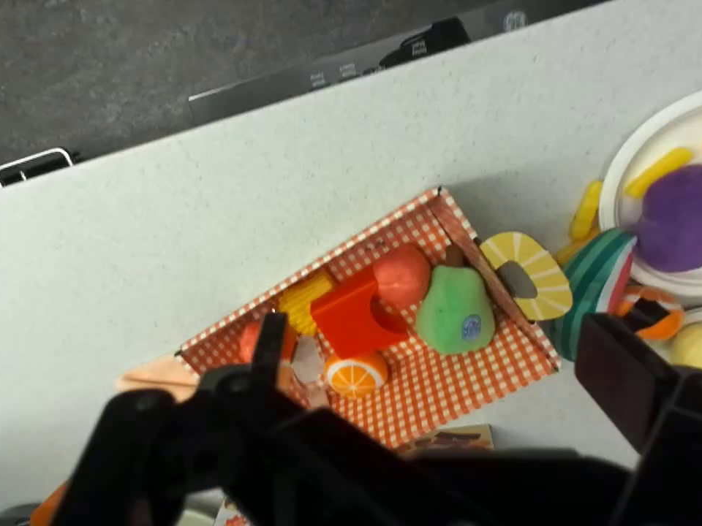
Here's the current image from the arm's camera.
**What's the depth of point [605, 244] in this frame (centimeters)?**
The range from the camera to point [605, 244] is 43.6 cm.

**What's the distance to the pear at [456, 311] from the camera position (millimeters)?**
Looking through the camera, the pear at [456, 311] is about 449 mm away.

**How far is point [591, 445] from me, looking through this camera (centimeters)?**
Seen from the camera, point [591, 445] lies at a depth of 56.7 cm.

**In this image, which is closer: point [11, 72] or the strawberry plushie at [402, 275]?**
Looking at point [11, 72] and the strawberry plushie at [402, 275], the camera sits closer to the strawberry plushie at [402, 275].

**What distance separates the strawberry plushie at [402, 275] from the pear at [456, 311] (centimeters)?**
The distance separating the strawberry plushie at [402, 275] and the pear at [456, 311] is roughly 5.3 cm.

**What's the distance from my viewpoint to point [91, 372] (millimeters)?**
From the viewpoint of this photo, point [91, 372] is 590 mm away.

